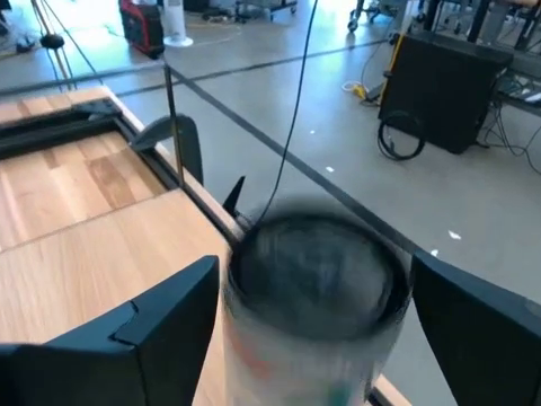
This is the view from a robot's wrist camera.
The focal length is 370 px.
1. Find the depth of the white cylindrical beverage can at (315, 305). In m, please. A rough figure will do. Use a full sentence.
The camera sees the white cylindrical beverage can at (315, 305) at a depth of 0.09 metres.
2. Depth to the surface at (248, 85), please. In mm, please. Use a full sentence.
In camera coordinates, the surface at (248, 85) has a depth of 2896 millimetres.
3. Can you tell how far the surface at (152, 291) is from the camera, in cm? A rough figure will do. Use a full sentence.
Looking through the camera, the surface at (152, 291) is about 8 centimetres away.
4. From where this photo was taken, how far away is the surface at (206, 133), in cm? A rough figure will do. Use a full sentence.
The distance between the lens and the surface at (206, 133) is 227 centimetres.
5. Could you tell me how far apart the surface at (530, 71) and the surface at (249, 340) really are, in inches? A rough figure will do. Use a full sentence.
From the surface at (530, 71) to the surface at (249, 340) it is 97 inches.
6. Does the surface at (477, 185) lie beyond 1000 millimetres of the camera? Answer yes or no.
yes
